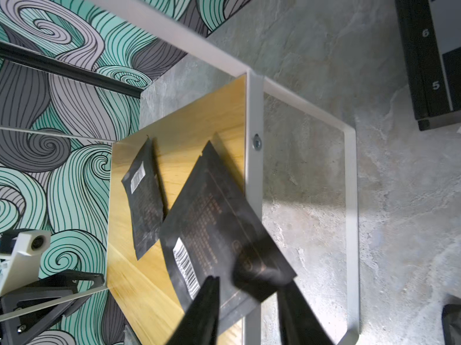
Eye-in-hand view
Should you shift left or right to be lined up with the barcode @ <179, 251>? left
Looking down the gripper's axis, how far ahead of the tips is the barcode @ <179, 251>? 3.0 cm
